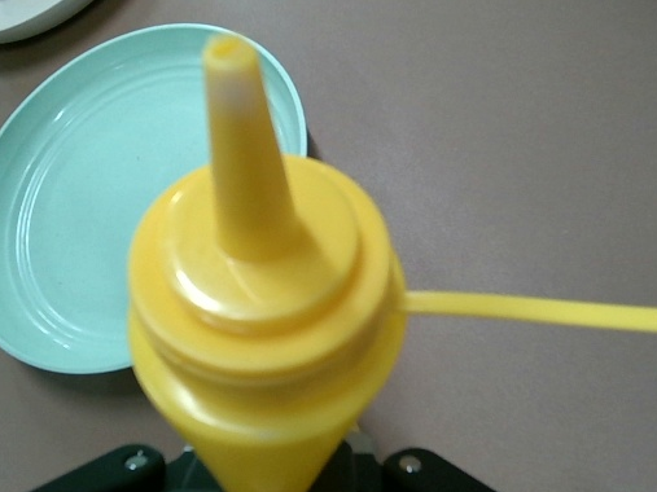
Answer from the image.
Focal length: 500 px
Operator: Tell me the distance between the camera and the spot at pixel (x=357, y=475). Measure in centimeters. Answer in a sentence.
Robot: The camera sees the spot at pixel (x=357, y=475) at a depth of 11.1 centimetres.
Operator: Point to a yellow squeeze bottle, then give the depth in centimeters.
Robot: (x=263, y=304), 6.4 centimetres
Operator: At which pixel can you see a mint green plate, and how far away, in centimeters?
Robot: (x=74, y=227), 27.6 centimetres
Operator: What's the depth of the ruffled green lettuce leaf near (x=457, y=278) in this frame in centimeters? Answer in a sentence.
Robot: I'd need a view that shows the ruffled green lettuce leaf, and this one doesn't.
